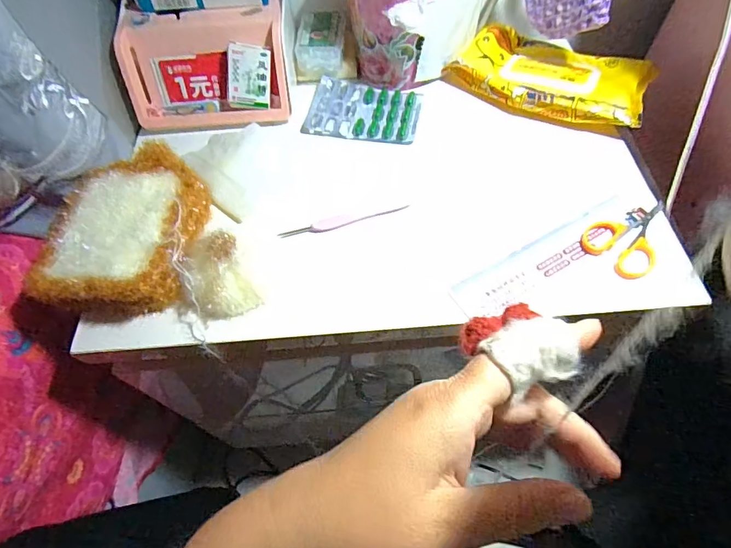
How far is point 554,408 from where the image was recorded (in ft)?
0.678

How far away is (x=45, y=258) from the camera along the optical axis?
1.156ft

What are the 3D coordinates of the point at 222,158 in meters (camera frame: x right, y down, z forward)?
(-0.141, -0.115, 0.427)

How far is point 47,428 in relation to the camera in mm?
400

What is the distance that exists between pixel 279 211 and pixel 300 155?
0.069 meters

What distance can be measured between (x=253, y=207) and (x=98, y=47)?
0.222m

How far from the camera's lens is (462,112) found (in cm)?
46.0

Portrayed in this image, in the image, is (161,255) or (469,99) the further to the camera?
(469,99)

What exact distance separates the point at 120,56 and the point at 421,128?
31.3 centimetres

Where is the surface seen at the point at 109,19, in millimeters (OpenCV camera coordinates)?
(-266, -264, 447)

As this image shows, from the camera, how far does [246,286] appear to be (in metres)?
0.340

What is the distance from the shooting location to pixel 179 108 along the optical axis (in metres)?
0.463

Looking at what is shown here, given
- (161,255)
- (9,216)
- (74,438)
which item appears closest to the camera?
(161,255)

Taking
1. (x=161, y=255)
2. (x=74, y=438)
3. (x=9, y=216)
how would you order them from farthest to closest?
(x=74, y=438), (x=9, y=216), (x=161, y=255)

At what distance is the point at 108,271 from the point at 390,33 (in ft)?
1.118

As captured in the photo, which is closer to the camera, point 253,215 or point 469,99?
point 253,215

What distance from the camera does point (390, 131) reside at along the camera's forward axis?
45.5 cm

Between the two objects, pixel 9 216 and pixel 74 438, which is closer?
pixel 9 216

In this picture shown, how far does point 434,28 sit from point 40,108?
1.162 ft

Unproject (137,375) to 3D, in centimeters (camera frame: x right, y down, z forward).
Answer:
(-28.8, 12.8, 54.4)

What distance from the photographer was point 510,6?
20.63 inches

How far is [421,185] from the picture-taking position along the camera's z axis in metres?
0.420

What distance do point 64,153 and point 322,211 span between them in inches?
8.88
